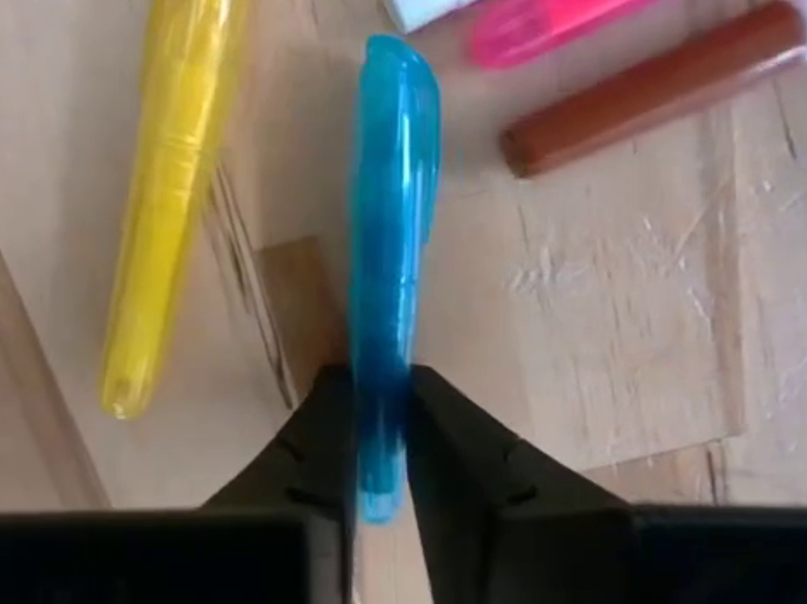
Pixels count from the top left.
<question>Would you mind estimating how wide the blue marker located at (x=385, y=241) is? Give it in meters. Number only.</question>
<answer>0.010</answer>
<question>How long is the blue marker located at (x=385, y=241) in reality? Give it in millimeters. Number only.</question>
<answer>75</answer>
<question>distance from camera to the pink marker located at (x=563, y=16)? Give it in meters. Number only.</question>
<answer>0.070</answer>
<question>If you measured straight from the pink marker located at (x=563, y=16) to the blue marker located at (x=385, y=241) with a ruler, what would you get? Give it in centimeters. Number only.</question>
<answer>3.6</answer>
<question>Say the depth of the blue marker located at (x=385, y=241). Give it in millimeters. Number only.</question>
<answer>80</answer>
